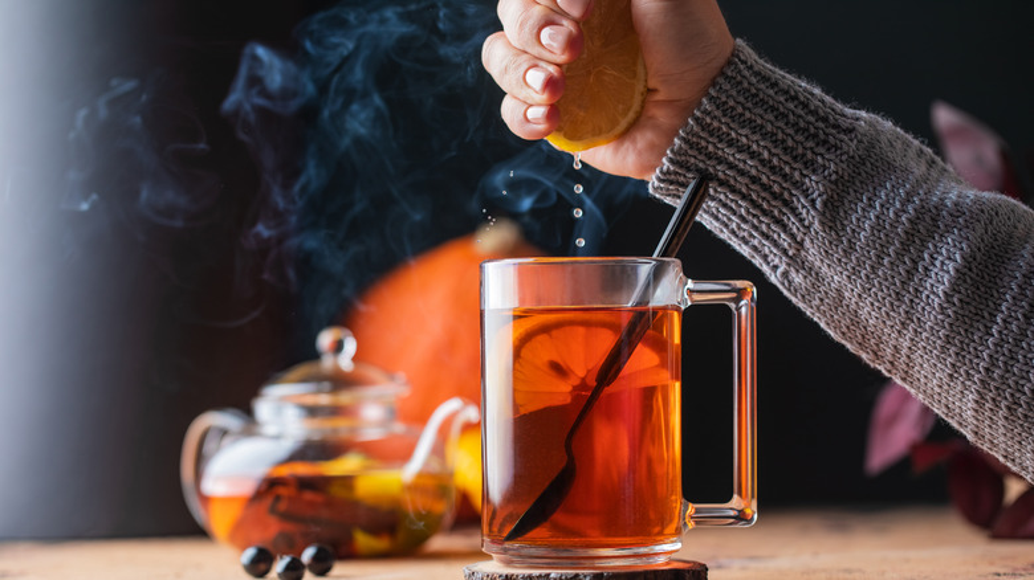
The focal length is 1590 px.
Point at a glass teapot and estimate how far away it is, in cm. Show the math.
Pixel: (324, 462)
Edges: (180, 473), (451, 454)
Size in the image = √((451 - 180)² + (473 - 454)²) = 272 px
Real size ≈ 14.2 cm
Distance from the camera = focal length · real size / size in the image = 1590 · 14.2 / 272 = 83.0 cm
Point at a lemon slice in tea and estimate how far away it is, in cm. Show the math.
Pixel: (577, 355)
Edges: (513, 362), (668, 347)
Size in the image = √((668 - 513)² + (362 - 347)²) = 156 px
Real size ≈ 6.2 cm
Distance from the camera = focal length · real size / size in the image = 1590 · 6.2 / 156 = 63.2 cm
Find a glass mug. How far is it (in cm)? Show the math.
Pixel: (598, 409)
Edges: (593, 566), (603, 258)
Size in the image = √((603 - 593)² + (566 - 258)²) = 308 px
Real size ≈ 12.3 cm
Distance from the camera = focal length · real size / size in the image = 1590 · 12.3 / 308 = 63.5 cm
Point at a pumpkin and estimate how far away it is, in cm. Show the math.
Pixel: (434, 329)
Edges: (444, 244), (468, 514)
Size in the image = √((468 - 444)² + (514 - 244)²) = 271 px
Real size ≈ 18.2 cm
Distance from the camera = focal length · real size / size in the image = 1590 · 18.2 / 271 = 106.8 cm
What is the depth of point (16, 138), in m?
0.987
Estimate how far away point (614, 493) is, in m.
0.628
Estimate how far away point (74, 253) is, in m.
1.006
